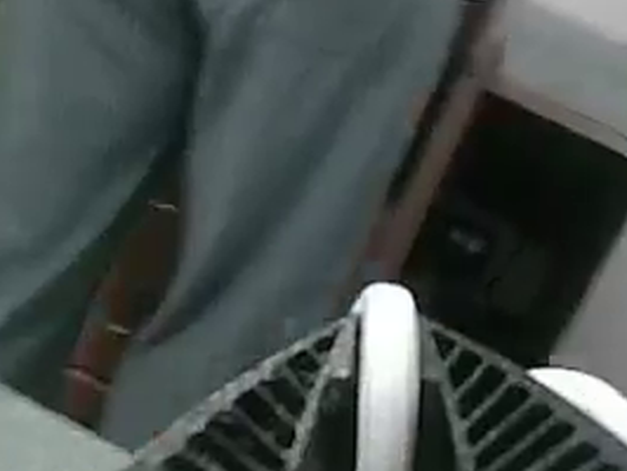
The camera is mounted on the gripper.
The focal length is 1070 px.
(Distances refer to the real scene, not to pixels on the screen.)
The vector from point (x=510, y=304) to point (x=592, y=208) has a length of 23 cm.
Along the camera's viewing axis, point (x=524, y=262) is 177 cm out.
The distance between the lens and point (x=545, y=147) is 165 cm.
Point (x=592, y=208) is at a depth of 168 cm.
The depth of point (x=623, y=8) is 175 cm.
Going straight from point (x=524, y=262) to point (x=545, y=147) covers 22 cm.
